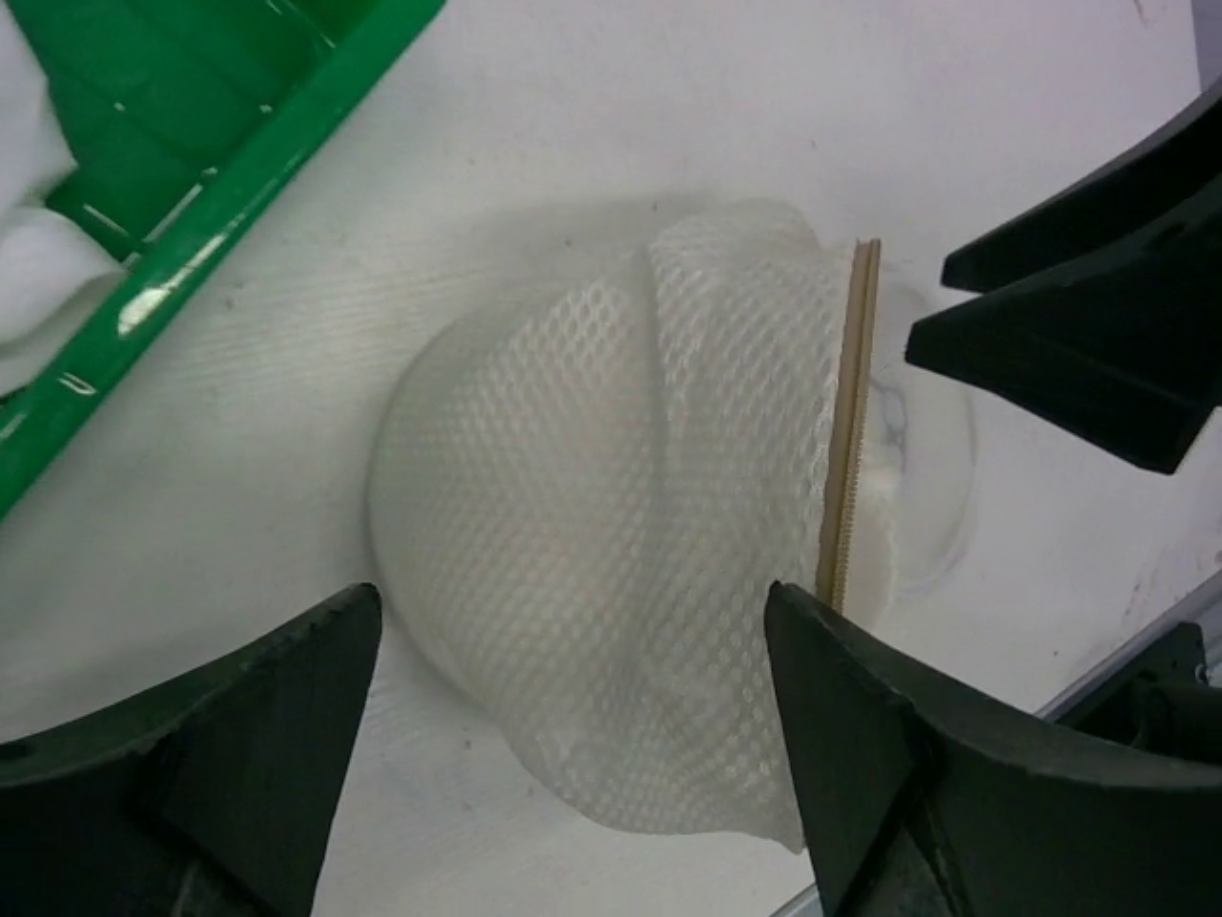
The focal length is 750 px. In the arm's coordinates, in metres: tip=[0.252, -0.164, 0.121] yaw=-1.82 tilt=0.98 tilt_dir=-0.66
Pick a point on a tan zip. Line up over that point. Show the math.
Tan zip: at (850, 421)
Going straight down, the gripper lands at: (511, 569)
Offset right in the image ≈ 0.049 m
Offset up in the image ≈ 0.033 m
Image right, in the arm's axes = (cos(yaw), sin(yaw)) = (cos(-1.82), sin(-1.82)) = (-0.247, -0.969)
Image up, in the arm's axes = (-sin(yaw), cos(yaw)) = (0.969, -0.247)
Move = offset right · image right + offset up · image up = 0.049 · (-0.247, -0.969) + 0.033 · (0.969, -0.247) = (0.020, -0.056) m
Target = tip + move = (0.252, -0.164) + (0.020, -0.056) = (0.272, -0.220) m
Length of the move = √(0.020² + (-0.056)²) = 0.059 m
Lined up to begin with (within 0.02 m)? 0.059 ≥ 0.02, so no
